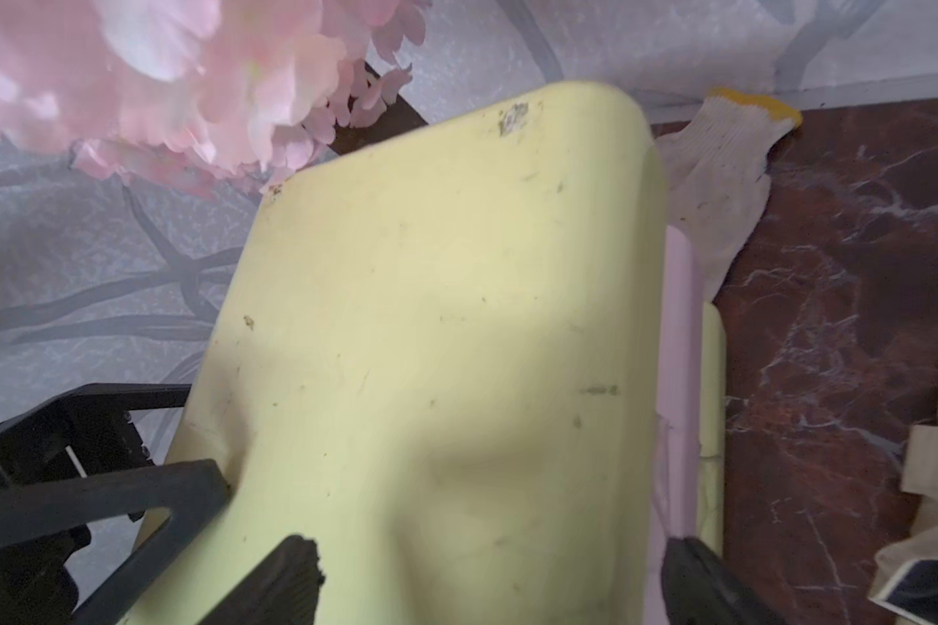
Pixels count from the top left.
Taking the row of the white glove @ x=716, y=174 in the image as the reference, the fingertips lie below it.
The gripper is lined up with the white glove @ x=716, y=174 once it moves 0.173 metres to the right and 0.020 metres up.
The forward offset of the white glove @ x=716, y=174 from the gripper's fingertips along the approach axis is 0.283 metres.
